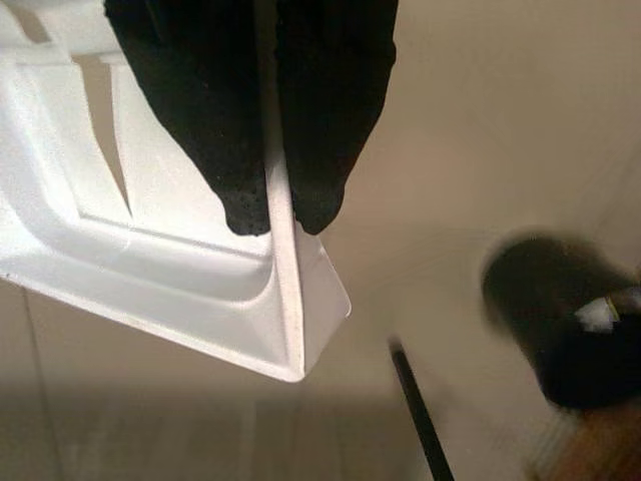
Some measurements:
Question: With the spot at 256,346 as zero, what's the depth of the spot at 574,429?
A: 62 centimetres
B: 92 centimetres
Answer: B

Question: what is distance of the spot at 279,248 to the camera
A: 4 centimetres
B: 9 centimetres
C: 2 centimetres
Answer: B

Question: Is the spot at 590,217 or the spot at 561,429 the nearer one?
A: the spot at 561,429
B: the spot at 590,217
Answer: B

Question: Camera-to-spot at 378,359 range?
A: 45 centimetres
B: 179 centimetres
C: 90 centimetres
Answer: C

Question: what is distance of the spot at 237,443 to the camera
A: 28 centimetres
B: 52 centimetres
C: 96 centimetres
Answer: C

